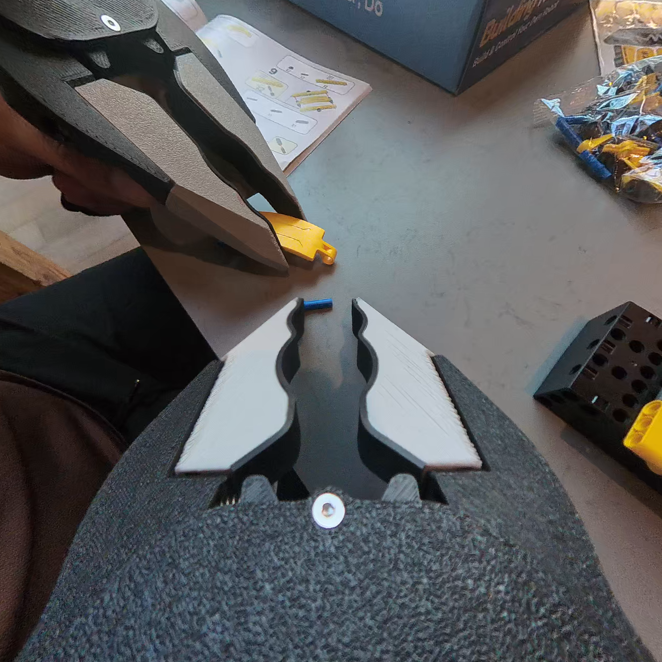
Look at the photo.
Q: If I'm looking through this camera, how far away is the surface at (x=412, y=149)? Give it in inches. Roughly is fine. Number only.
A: 8
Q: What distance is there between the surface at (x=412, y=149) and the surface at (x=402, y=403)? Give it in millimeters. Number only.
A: 202
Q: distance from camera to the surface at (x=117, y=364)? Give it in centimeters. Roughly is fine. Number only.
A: 28
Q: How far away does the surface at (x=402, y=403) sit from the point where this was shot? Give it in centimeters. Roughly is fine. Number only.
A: 8
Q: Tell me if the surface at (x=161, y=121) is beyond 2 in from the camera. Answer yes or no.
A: yes
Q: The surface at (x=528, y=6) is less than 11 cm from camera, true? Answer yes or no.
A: no
